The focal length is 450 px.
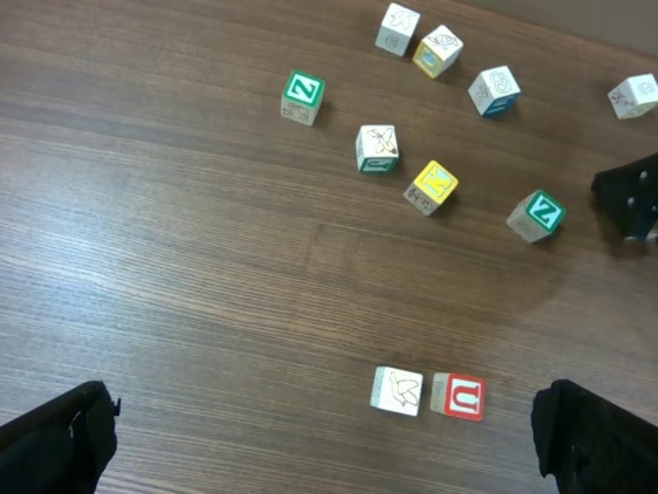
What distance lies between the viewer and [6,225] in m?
0.351

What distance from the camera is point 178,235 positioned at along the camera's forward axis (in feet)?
1.200

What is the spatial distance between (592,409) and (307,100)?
345 millimetres

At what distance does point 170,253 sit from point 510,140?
1.089ft

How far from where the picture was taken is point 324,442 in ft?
1.102

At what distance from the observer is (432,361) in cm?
36.3

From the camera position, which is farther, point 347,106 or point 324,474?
point 347,106

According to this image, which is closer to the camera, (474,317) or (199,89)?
(474,317)

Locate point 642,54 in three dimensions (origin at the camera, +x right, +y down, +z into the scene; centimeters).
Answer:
(34.5, -21.2, 48.4)

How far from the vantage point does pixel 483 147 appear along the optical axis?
16.76 inches

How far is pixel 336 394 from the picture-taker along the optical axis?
34.7 cm

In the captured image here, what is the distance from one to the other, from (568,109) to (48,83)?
495 millimetres

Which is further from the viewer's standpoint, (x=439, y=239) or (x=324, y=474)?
(x=439, y=239)

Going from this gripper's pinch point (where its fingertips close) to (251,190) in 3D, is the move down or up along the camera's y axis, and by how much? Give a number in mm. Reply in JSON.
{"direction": "up", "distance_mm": 83}

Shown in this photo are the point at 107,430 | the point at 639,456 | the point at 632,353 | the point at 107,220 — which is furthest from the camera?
the point at 632,353

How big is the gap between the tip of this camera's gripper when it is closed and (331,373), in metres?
0.264

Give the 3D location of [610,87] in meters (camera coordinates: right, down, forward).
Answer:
(0.298, -0.169, 0.466)

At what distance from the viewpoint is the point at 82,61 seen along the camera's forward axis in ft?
1.311

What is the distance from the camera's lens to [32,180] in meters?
0.363

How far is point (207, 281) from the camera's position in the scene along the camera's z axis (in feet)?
1.174

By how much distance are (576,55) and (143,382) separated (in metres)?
0.526

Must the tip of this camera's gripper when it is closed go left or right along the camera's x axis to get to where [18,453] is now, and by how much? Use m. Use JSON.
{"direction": "left", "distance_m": 0.047}

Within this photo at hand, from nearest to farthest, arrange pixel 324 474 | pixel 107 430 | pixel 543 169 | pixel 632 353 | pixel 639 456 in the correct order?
pixel 639 456
pixel 107 430
pixel 324 474
pixel 632 353
pixel 543 169

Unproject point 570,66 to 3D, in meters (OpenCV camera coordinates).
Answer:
(0.256, -0.191, 0.467)

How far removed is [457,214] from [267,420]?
0.780 feet

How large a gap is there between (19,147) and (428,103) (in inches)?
14.38

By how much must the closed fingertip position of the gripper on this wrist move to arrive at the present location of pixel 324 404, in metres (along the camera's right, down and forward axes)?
(-0.003, 0.087, 0.248)
